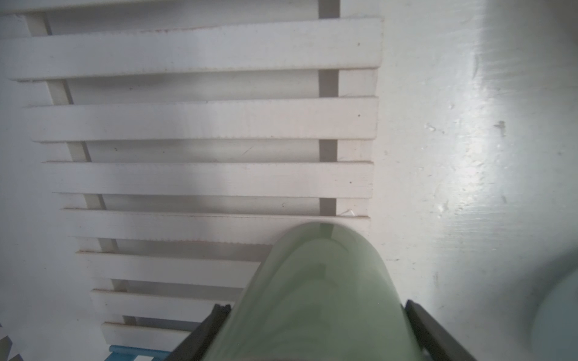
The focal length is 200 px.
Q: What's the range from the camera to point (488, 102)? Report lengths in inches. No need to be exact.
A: Depth: 4 inches.
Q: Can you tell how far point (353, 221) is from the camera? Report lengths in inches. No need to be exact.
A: The camera is 5 inches from point (353, 221).
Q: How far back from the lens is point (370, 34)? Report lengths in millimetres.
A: Depth: 101 millimetres.
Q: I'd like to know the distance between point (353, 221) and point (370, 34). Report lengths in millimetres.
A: 94 millimetres
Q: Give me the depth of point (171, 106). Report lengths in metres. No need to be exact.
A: Roughly 0.13 metres.
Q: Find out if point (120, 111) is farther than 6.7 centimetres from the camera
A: yes
